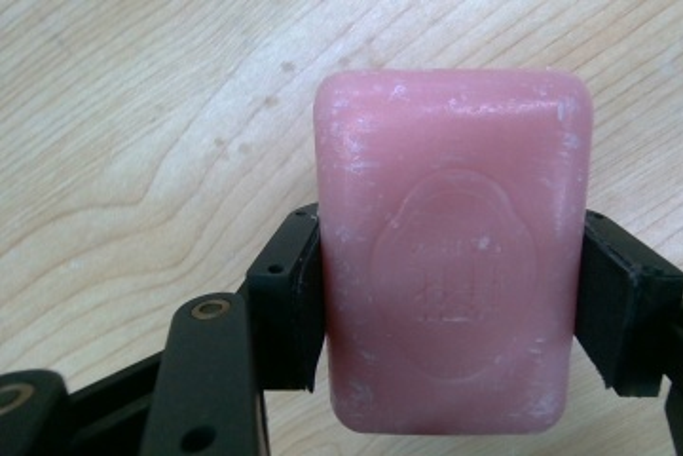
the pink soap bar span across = 5 cm
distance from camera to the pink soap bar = 7 cm
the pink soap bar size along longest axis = 7 cm
